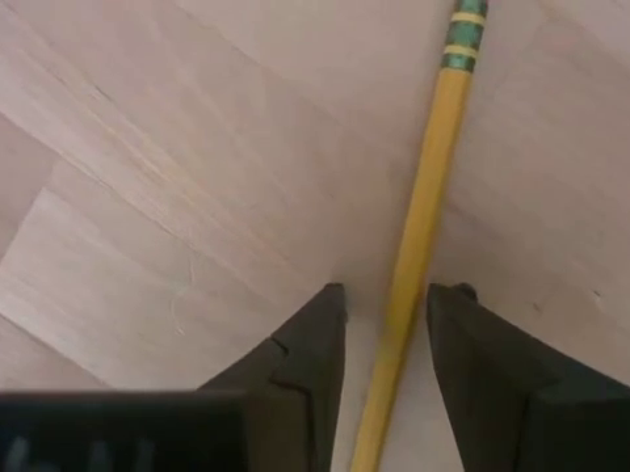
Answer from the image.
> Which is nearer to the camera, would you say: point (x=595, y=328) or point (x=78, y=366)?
point (x=595, y=328)
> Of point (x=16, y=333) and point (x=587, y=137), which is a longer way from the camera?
point (x=16, y=333)
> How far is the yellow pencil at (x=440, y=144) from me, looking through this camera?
around 0.092 m
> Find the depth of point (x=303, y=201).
around 0.102 m
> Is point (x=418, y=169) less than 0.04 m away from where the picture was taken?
no
